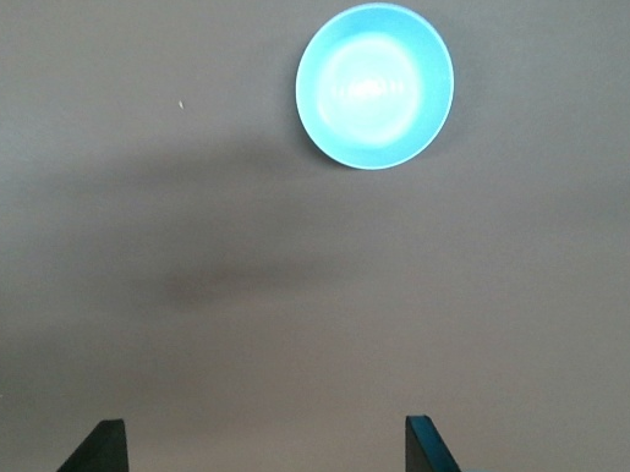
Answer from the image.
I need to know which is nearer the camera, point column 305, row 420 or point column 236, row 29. Point column 236, row 29 is in front.
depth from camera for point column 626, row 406 Its depth is about 48.0 cm.
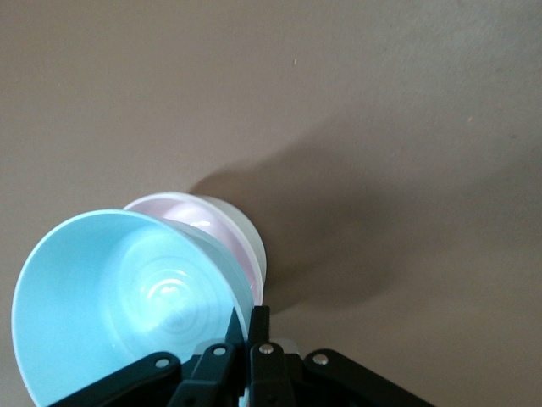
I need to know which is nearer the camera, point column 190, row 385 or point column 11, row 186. Point column 190, row 385 is in front.
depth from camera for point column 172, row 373 Its depth is about 10.6 cm.
